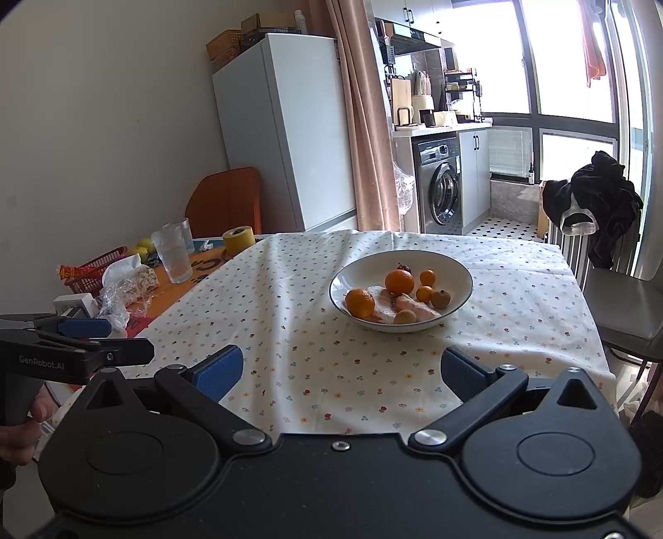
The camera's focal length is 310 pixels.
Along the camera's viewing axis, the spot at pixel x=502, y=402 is seven centimetres out.
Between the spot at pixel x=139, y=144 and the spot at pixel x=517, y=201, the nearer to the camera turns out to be the spot at pixel x=139, y=144.
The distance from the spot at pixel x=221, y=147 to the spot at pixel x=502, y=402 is one hundred sixty-three centimetres.
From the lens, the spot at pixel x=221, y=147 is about one hundred forty-one centimetres away.
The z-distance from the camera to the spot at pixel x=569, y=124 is one hundred eighty centimetres.
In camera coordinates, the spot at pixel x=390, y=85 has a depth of one hundred fifty-three centimetres.
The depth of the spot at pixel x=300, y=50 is one hundred one centimetres.
